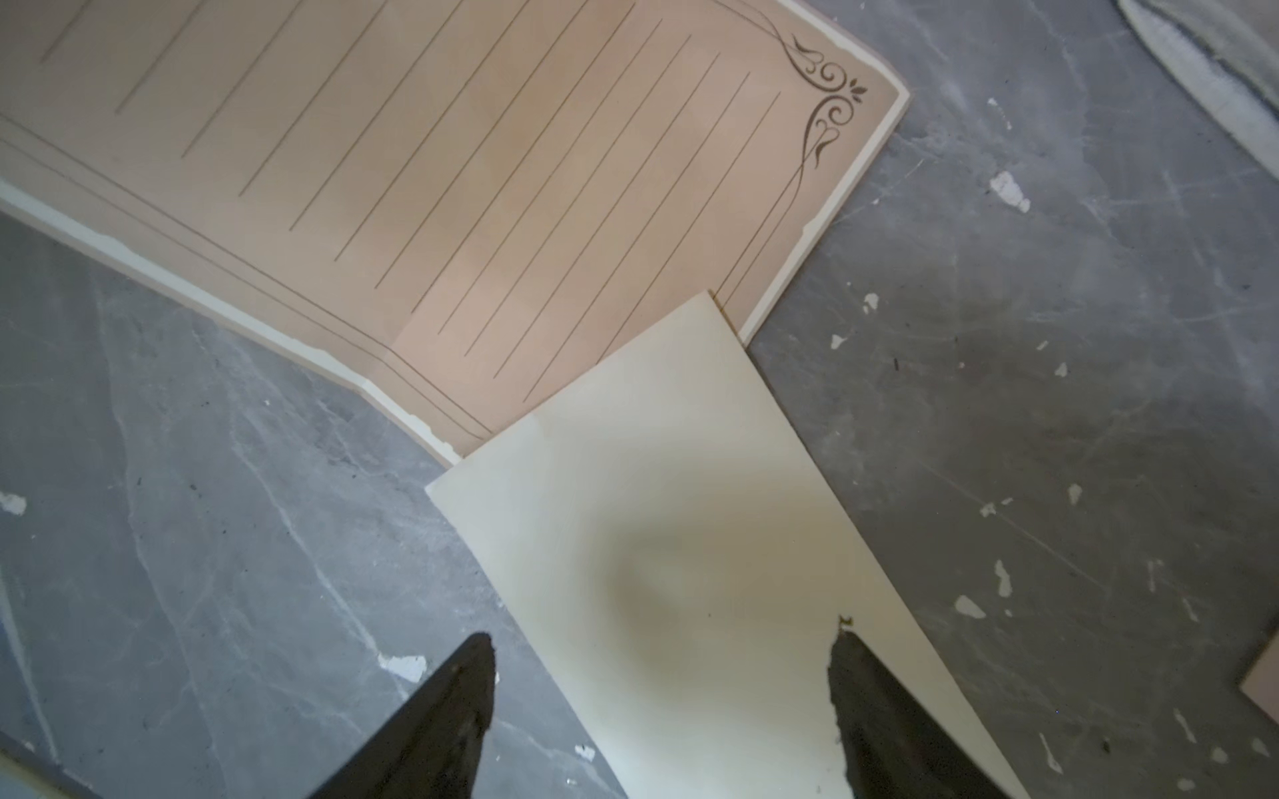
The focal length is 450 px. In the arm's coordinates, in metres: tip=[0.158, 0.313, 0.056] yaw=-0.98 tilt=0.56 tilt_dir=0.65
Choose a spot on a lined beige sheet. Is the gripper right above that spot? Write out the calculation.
Lined beige sheet: pixel (455, 184)
Where the gripper would land: (661, 587)
Gap right in the image ≈ -0.071 m
Gap up in the image ≈ 0.124 m
Image right, in the arm's axes = (cos(yaw), sin(yaw)) = (cos(-0.98), sin(-0.98)) = (0.557, -0.830)
Image up, in the arm's axes = (-sin(yaw), cos(yaw)) = (0.830, 0.557)
Move = gap right · image right + gap up · image up = -0.071 · (0.557, -0.830) + 0.124 · (0.830, 0.557) = (0.063, 0.128) m
New position = tip + move = (0.158, 0.313) + (0.063, 0.128) = (0.221, 0.441) m
Distance to move = √(0.063² + 0.128²) = 0.143 m
Lined up (within 0.02 m)? 0.143 ≥ 0.02, so no
